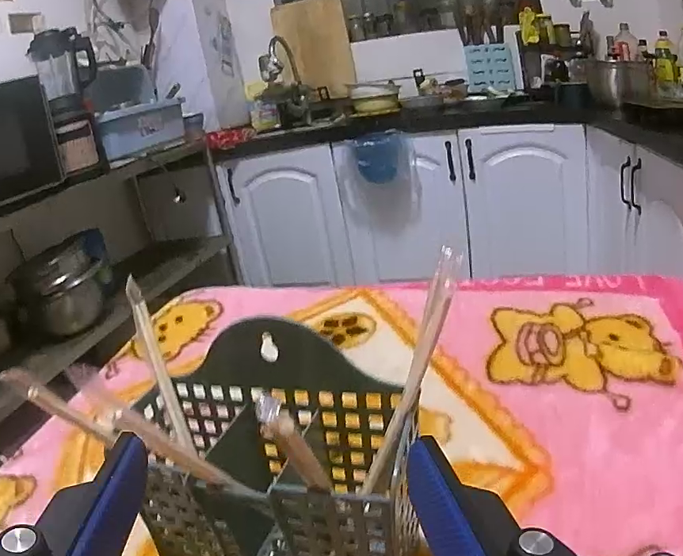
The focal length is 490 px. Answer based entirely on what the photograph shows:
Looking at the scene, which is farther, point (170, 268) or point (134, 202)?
point (134, 202)

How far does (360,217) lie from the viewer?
163.3 cm

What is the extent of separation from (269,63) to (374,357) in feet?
4.912

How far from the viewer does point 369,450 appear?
282 mm

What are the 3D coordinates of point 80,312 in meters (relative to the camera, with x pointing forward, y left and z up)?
(1.064, 0.634, -0.075)

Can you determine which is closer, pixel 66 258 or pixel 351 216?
pixel 66 258

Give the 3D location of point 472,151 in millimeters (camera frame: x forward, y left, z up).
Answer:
(1445, -413, 396)

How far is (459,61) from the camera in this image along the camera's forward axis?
1826 mm

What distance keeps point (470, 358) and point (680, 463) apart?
9.66 inches

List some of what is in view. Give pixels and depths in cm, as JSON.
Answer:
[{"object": "pink bear blanket", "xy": [678, 482], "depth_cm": 27.8}]

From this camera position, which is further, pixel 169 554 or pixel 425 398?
pixel 425 398

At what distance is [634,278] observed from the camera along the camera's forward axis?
59.1 centimetres

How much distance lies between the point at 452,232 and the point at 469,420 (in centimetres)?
123.0

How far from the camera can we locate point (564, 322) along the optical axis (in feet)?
1.716

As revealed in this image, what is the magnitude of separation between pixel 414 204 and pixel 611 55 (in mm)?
926

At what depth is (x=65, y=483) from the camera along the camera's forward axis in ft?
1.254

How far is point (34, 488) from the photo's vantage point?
37.3cm

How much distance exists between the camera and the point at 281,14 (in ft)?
6.259
